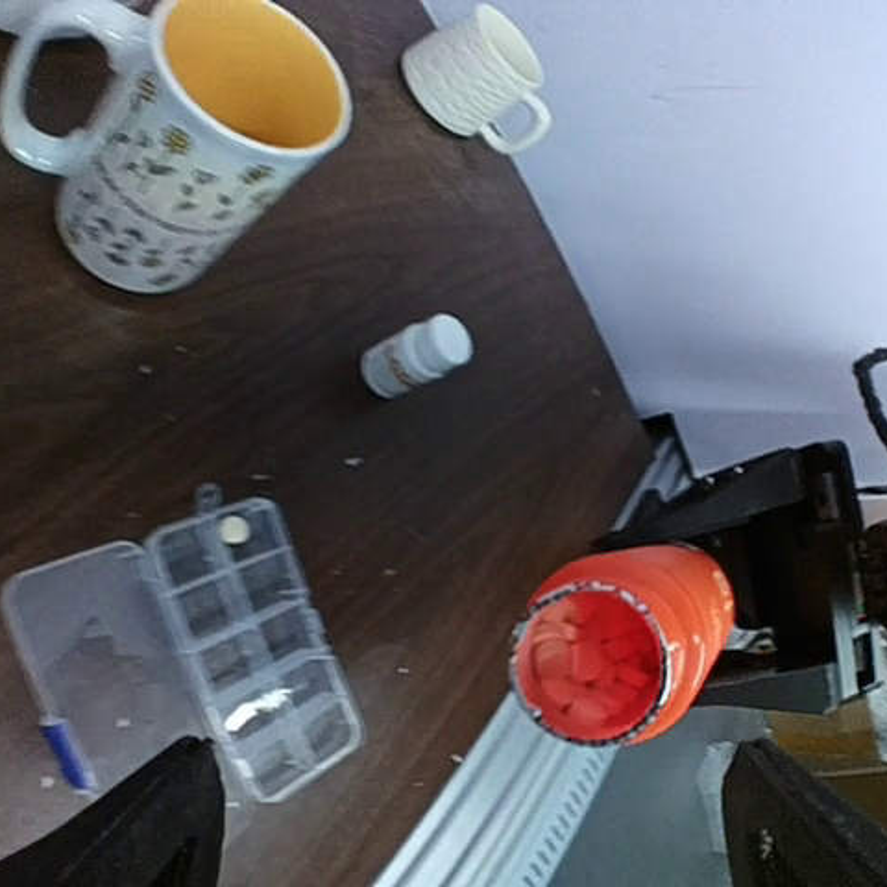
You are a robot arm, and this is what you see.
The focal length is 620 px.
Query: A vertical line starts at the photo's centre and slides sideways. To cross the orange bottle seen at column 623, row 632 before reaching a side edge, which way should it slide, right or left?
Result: Right
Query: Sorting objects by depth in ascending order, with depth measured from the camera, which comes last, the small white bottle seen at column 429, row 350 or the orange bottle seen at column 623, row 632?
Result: The small white bottle
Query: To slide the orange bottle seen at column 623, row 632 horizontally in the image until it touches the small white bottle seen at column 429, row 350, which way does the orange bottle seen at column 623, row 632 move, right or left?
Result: Left
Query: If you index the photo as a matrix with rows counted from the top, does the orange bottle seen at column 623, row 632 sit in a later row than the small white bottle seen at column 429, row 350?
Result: Yes
